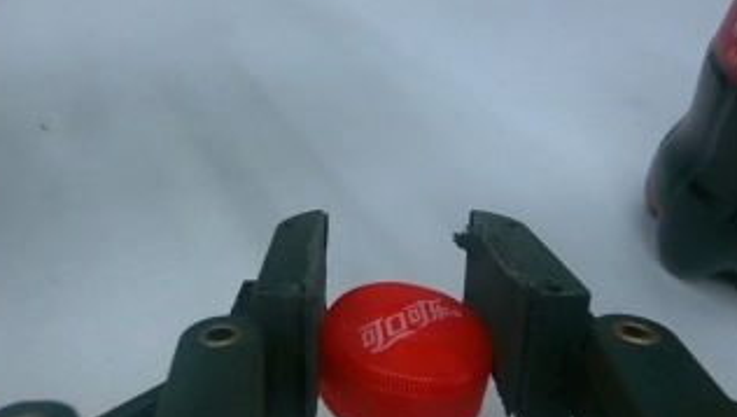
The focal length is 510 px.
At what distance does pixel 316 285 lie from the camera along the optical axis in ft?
0.26

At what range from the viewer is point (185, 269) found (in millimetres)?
173

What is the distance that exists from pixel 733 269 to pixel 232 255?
15.4 cm

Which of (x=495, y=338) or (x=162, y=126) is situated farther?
(x=162, y=126)

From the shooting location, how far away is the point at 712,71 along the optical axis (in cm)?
13.4

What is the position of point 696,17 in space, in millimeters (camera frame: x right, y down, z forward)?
(170, -99, 270)

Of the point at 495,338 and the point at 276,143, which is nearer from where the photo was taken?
the point at 495,338

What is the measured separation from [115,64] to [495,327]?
10.42 inches

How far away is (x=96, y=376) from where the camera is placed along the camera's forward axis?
14.6cm

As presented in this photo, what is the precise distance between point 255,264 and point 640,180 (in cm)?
14.4

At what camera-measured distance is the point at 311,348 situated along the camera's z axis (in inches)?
3.01

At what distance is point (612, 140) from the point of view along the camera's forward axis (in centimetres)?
20.7

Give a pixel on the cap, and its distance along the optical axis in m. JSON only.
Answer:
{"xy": [406, 364], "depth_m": 0.078}

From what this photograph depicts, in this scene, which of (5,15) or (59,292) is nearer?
(59,292)

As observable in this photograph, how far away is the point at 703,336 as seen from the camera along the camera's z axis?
14.5 centimetres

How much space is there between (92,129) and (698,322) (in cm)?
25.0

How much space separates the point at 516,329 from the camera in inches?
3.09

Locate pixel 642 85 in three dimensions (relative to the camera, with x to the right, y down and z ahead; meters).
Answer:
(0.123, -0.055, 0.232)
